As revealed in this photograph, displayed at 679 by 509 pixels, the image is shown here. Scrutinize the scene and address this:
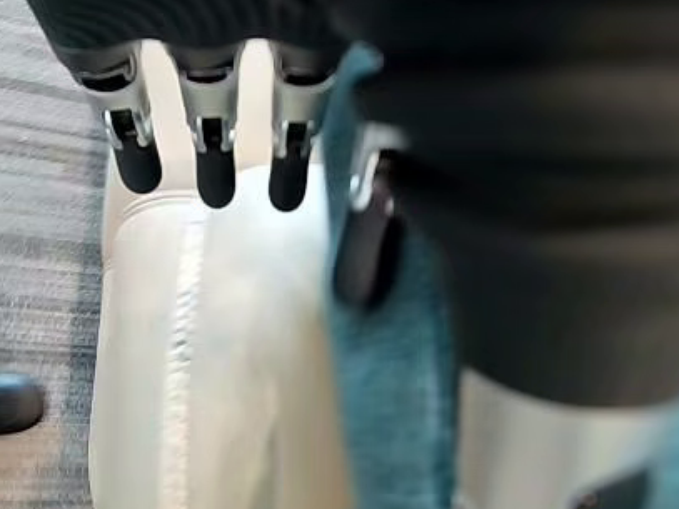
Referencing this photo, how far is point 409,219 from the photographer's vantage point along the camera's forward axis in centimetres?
7.0

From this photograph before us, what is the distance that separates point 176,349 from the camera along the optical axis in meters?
0.182

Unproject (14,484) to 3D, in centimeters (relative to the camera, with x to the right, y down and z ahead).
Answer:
(-34.4, 24.4, 51.6)

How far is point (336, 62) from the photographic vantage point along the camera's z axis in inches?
4.11

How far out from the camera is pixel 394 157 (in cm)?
6.7

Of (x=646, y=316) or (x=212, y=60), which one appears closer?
(x=646, y=316)

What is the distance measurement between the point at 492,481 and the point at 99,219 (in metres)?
0.618

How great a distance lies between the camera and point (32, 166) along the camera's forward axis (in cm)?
58.5

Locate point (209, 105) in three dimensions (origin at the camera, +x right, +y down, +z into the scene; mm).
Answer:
(-37, -42, 149)

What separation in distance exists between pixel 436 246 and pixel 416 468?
6.2 centimetres

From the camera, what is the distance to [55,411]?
54.4 centimetres

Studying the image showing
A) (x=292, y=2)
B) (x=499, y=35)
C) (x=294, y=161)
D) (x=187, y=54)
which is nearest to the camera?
(x=499, y=35)

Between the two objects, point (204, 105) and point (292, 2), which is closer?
point (292, 2)

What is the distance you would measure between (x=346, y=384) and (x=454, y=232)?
0.229 feet

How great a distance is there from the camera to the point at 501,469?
0.220 feet

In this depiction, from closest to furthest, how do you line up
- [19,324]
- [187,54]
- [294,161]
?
[187,54] → [294,161] → [19,324]

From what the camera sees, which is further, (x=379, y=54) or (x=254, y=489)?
(x=254, y=489)

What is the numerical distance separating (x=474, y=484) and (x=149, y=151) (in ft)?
0.430

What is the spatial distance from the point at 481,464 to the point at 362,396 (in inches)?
2.03

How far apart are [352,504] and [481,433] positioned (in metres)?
0.070

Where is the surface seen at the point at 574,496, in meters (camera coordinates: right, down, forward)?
(0.028, 0.029, 0.064)

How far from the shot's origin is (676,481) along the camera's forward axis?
8.1cm

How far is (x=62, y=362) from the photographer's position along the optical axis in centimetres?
55.5
